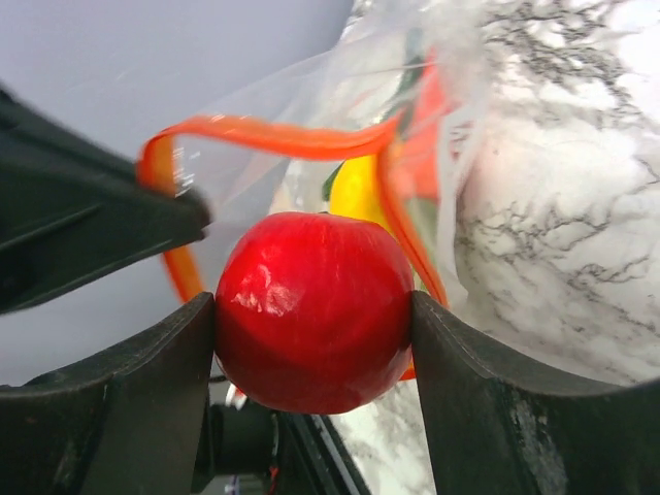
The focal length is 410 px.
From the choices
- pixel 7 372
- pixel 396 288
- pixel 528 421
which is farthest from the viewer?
pixel 7 372

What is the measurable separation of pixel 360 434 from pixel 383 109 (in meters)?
0.280

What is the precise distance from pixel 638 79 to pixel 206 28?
1.470ft

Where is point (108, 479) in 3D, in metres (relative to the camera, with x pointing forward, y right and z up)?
(0.074, -0.042, -0.043)

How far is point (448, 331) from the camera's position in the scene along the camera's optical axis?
0.104m

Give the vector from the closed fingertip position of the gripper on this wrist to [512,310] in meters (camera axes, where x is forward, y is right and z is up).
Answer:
(0.074, 0.105, -0.014)

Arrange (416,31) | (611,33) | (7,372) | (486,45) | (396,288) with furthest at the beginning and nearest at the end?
1. (7,372)
2. (416,31)
3. (486,45)
4. (611,33)
5. (396,288)

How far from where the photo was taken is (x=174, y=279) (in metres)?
0.164

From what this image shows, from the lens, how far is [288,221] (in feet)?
0.446

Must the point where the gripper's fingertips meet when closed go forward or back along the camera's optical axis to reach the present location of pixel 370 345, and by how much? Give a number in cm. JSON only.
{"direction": "back", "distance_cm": 2.5}

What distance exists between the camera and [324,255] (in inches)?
4.96

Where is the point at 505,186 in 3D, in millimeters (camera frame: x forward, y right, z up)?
(245, 105, 39)

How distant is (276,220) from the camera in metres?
0.138

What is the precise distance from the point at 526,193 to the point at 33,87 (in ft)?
1.654

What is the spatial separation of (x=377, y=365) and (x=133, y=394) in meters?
0.071

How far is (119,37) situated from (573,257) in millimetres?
498

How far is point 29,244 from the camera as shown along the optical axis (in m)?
0.142

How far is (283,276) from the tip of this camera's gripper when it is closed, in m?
0.030

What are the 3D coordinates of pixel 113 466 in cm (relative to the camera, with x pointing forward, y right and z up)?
(7.5, -4.1, -4.1)

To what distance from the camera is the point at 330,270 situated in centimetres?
12.4

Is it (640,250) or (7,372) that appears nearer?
(640,250)

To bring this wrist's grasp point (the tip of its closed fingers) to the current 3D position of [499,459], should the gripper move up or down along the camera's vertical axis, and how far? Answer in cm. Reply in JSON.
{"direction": "down", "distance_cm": 1.8}

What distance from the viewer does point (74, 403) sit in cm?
6.4

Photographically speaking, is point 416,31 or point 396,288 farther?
point 416,31

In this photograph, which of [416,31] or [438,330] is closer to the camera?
[438,330]

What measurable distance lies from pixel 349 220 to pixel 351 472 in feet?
0.772

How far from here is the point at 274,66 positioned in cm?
52.2
